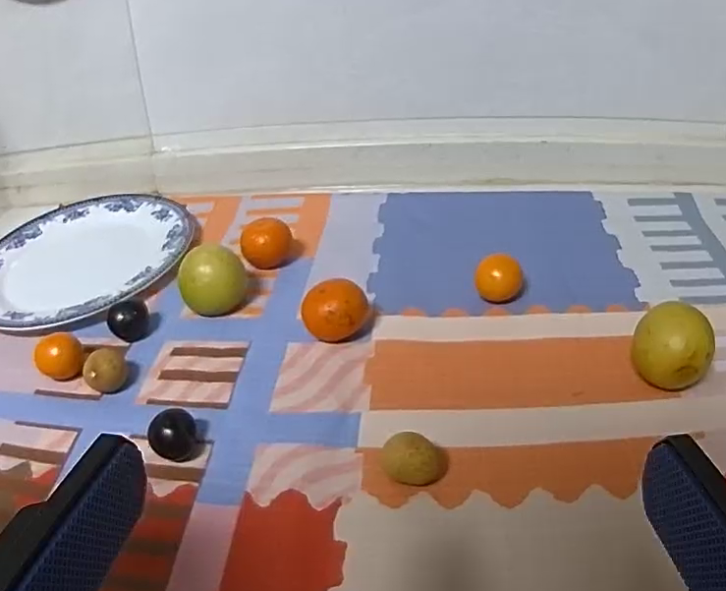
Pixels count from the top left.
Between the spot at pixel (152, 422) and the spot at pixel (526, 72), what's closest to the camera?
spot at pixel (152, 422)
Can you tell how far the spot at pixel (162, 408) is from the camera, in cm?
33.8
From this vantage point, how far off is the spot at pixel (480, 334), in cm?
37.2
